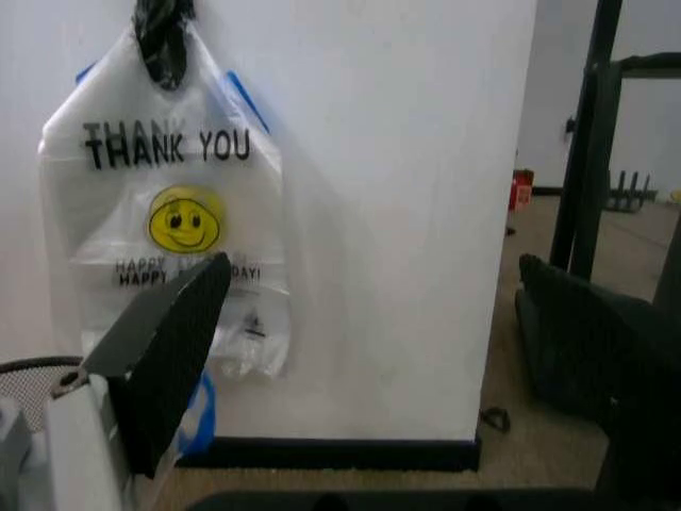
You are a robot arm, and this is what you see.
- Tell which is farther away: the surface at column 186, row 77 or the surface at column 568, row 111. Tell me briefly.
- Looks like the surface at column 568, row 111.
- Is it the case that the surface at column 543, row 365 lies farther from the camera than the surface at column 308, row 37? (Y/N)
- Y.
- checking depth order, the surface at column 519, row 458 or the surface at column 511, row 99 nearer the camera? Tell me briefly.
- It's the surface at column 511, row 99.
